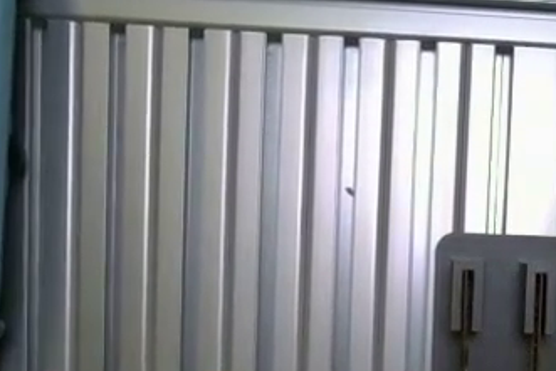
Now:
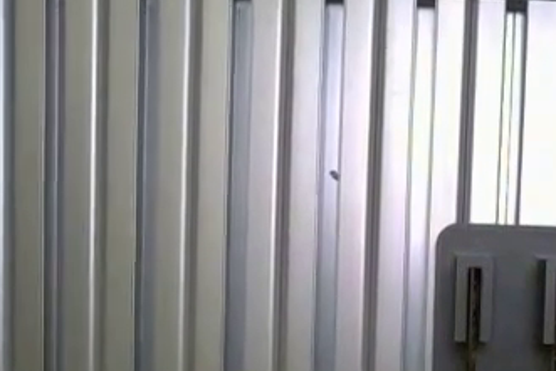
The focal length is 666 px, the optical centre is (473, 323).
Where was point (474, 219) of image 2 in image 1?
[468, 228]
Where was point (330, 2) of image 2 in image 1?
[347, 47]
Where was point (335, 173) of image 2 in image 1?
[350, 190]
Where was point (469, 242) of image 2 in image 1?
[463, 248]
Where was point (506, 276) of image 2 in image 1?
[494, 277]
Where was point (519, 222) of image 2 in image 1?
[506, 231]
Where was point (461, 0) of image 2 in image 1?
[457, 46]
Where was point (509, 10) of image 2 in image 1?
[498, 54]
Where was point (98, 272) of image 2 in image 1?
[150, 272]
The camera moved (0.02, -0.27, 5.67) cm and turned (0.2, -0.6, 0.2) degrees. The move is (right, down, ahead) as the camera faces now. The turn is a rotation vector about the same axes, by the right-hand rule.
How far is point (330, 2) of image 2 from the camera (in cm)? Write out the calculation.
In image 1: (347, 47)
Lens distortion: small
Without the rotation = (347, 47) rotated by (-0.2, 0.6, -0.2) degrees = (353, 51)
Disparity in y = 51 - 2 = 49 px
Pixels from centre = 51 - 323 = -272 px
Depth = (focal length × move down - pixels from centre × move ahead) / disparity = (666 × (-0.27) - (-272) × 5.67) / 49 = (-179.82 - (-1542.24)) / 49 = 1362.42 / 49 = 27.8 cm
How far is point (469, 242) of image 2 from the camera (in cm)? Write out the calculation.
In image 1: (463, 248)
Lens distortion: small
Without the rotation = (463, 248) rotated by (-0.2, 0.6, -0.2) degrees = (470, 250)
Disparity in y = 250 - 242 = 8 px, too small to triangulate
Estimated depth ≈ 28.5 cm
